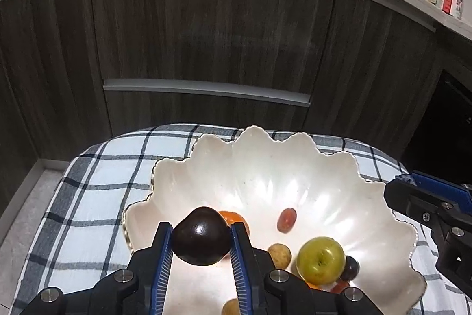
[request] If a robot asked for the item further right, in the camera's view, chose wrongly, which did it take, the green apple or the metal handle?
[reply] the metal handle
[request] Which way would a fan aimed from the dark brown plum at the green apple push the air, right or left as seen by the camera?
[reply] right
